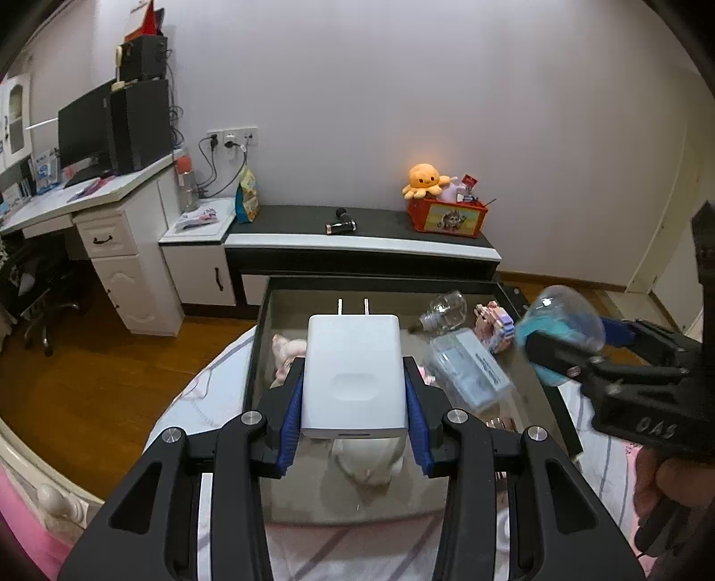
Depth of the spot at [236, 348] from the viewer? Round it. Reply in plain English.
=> Looks like 28 centimeters.
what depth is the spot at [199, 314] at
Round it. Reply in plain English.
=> It's roughly 122 centimeters from the lens.
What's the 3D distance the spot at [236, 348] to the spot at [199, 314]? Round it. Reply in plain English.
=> Around 113 centimeters.
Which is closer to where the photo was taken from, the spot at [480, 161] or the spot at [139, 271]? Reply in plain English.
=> It's the spot at [139, 271].
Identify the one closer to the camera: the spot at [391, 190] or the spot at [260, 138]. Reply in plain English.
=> The spot at [260, 138] is closer to the camera.
